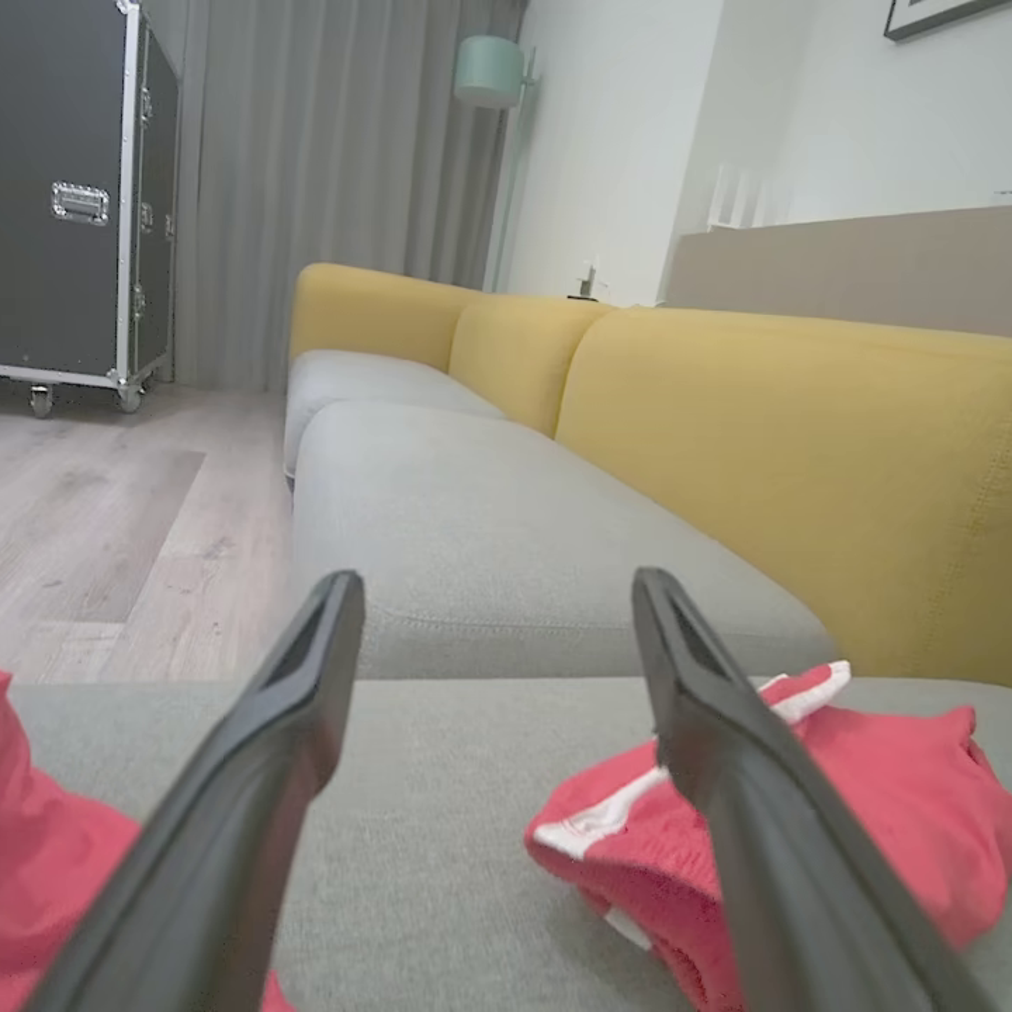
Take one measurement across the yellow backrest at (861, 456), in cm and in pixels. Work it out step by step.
Physical size ~ 40.5 cm
Endpoints: (837, 640), (879, 327)
Apparent size = sqrt((879 - 837)**2 + (640 - 327)**2) = 316 px
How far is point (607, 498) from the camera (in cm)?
106.7
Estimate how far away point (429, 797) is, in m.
0.314
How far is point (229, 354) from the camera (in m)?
3.323
